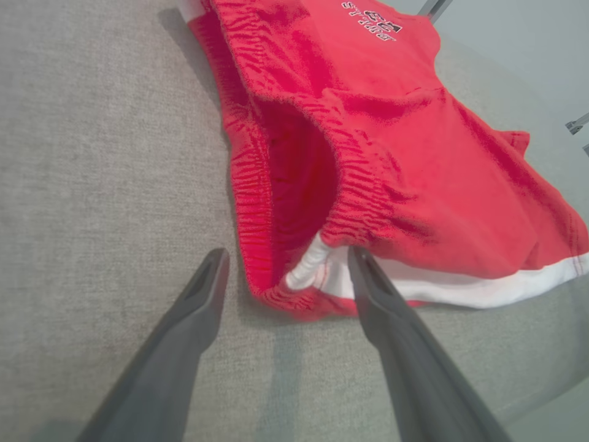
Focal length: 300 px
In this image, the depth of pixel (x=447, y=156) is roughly 23.0 centimeters.
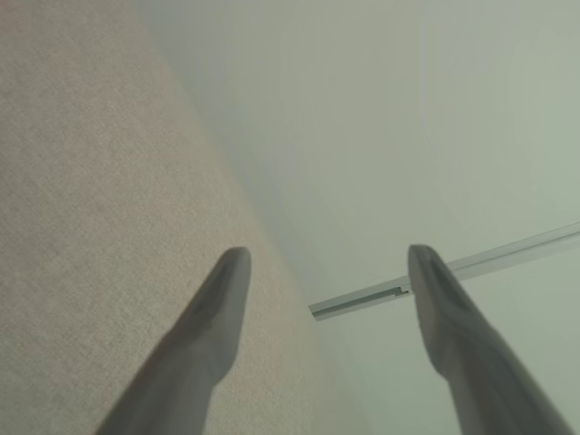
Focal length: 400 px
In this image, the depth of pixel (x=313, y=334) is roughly 57.9 centimeters.
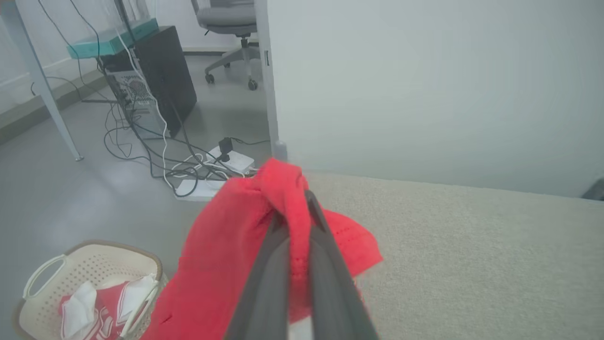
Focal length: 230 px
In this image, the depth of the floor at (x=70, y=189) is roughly 102.0 centimeters.
